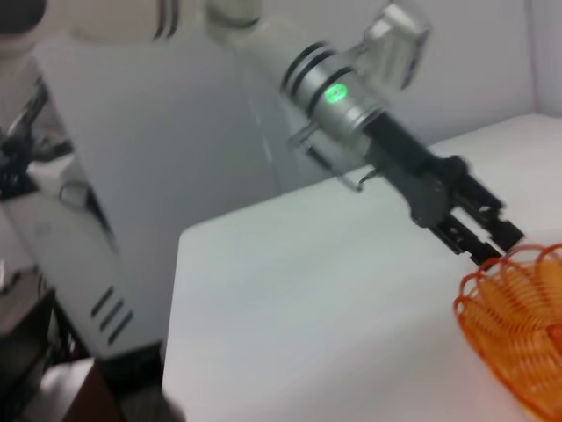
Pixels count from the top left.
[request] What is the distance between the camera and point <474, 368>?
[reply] approximately 394 mm
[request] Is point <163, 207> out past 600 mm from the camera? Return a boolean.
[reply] true
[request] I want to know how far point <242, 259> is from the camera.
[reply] approximately 693 mm
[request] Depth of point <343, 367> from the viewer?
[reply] approximately 440 mm
